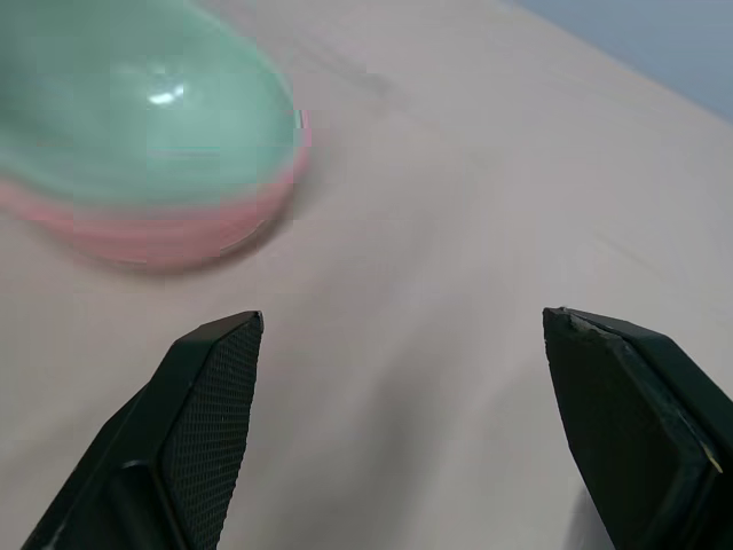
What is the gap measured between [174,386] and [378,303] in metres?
0.182

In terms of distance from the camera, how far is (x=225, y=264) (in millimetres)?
226

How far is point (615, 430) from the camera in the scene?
6.9 centimetres

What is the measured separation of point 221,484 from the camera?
0.074 metres

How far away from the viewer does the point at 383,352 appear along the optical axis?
22.7 centimetres

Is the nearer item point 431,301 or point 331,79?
point 431,301

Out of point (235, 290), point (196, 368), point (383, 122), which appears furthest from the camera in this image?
point (383, 122)

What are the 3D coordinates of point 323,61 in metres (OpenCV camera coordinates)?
(-0.030, -0.175, 0.370)

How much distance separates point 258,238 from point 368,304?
6.8 cm

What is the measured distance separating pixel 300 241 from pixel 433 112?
0.196 m

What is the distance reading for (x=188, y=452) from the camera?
0.063 meters

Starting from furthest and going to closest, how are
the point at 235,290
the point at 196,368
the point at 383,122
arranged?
the point at 383,122 > the point at 235,290 > the point at 196,368

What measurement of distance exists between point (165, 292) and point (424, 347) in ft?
0.424

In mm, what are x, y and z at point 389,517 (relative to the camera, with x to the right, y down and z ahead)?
(12, 97, 180)

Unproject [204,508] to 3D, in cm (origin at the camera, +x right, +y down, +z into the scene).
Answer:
(-2.3, 3.5, 6.7)

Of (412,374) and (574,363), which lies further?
(412,374)

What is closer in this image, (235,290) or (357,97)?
(235,290)

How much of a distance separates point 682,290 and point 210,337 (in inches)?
14.67

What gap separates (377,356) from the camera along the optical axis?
0.224 meters

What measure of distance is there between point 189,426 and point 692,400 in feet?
0.229

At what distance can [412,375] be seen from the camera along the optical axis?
0.735ft

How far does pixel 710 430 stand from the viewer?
57 mm

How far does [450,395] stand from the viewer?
8.71 inches
